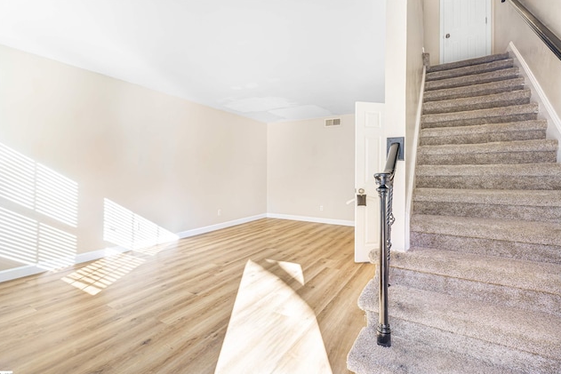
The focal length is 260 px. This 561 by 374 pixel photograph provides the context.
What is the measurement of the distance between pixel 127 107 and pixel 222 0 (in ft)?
8.57

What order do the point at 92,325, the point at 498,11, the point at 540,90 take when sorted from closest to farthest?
the point at 92,325 < the point at 540,90 < the point at 498,11

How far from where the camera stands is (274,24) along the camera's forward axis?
2463mm

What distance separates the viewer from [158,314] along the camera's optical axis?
2190 mm

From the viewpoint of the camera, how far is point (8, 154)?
2.87 meters

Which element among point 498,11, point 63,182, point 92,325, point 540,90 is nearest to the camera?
point 92,325

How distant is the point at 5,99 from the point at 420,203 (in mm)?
4406

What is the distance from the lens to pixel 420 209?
7.30ft

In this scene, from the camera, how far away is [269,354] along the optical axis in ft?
5.53

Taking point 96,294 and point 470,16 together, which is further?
point 470,16

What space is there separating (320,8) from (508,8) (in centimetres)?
306

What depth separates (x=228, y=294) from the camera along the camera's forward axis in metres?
2.55

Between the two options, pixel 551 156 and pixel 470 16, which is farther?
pixel 470 16

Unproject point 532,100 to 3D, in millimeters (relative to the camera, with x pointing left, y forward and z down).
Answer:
(-2510, 2571, -858)

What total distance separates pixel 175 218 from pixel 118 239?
1.00 m

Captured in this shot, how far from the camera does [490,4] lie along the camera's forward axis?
14.1 feet

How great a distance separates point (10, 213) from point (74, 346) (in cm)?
211

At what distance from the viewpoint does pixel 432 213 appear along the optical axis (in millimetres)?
2190

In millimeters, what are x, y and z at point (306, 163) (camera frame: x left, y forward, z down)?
(-648, 6497, -605)

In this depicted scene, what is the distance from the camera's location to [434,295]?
156 centimetres

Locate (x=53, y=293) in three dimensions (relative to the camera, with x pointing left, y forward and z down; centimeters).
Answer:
(226, 257, 106)

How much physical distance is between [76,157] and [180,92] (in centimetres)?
188

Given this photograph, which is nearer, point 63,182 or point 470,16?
point 63,182
